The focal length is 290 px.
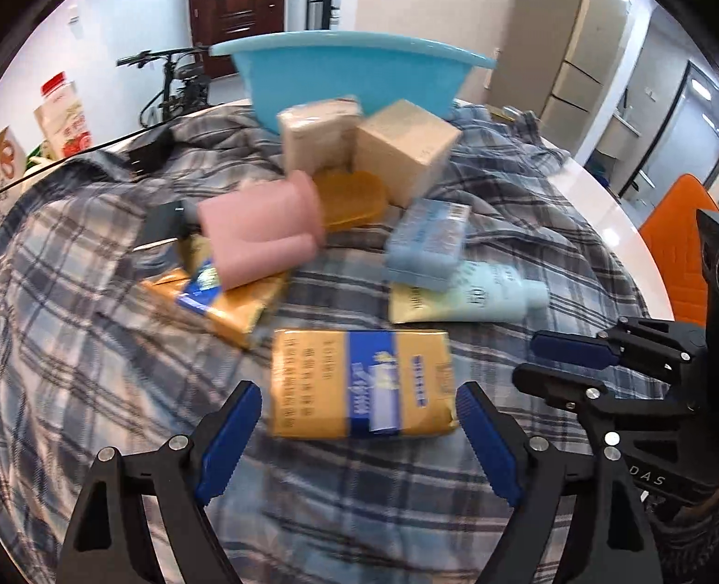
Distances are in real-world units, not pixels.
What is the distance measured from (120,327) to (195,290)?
0.063m

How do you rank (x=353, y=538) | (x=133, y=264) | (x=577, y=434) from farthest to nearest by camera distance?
(x=133, y=264) → (x=577, y=434) → (x=353, y=538)

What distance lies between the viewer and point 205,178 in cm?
21.9

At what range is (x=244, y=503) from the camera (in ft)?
0.333

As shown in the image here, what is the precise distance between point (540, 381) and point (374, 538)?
0.113m

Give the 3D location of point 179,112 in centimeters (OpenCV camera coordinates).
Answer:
(-89.7, -91.5, 100.1)

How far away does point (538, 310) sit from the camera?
18.3 centimetres

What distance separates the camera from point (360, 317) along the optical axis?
0.544ft

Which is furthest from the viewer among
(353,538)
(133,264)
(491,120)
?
(491,120)

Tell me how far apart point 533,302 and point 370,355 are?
12.0 cm

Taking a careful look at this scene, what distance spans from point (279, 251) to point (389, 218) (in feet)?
0.312

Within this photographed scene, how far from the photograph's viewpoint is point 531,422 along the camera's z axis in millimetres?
136

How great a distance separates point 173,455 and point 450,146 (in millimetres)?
231

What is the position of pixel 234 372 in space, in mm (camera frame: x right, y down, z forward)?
(-66, 42, 135)

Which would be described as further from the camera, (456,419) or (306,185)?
(306,185)

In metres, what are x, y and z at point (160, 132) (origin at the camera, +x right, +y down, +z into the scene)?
(-0.229, -0.190, 0.232)

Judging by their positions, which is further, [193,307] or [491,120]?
[491,120]

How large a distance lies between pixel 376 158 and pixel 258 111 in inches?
6.09

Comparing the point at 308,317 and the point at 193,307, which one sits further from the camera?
the point at 308,317

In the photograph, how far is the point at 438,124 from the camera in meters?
0.179

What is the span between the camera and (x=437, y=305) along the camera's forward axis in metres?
0.164

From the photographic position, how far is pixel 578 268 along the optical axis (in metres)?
0.208

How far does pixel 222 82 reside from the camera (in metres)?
2.542
